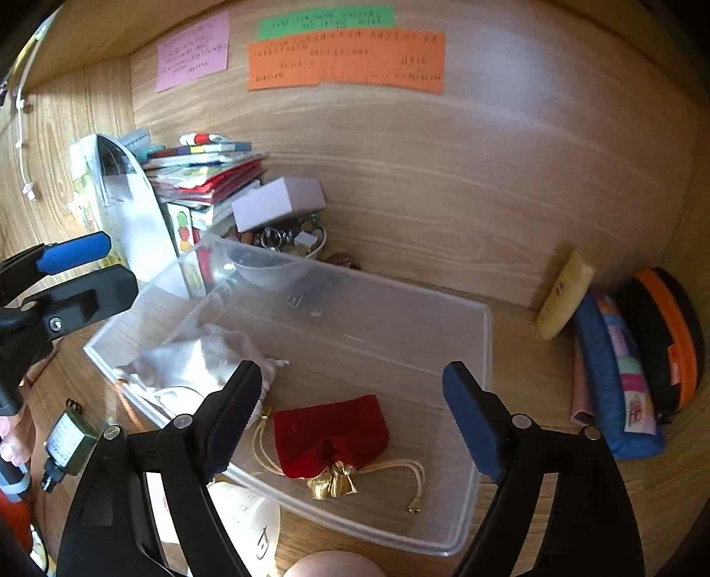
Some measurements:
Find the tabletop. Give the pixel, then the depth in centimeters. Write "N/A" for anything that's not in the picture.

<528, 382>, 21.2 cm

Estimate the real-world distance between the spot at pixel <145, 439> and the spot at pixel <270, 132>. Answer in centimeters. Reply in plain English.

From the spot at pixel <145, 439> to the spot at pixel <270, 132> it is 30.7 cm.

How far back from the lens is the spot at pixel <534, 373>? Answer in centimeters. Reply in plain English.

The depth of the spot at pixel <534, 373> is 21.8 cm.

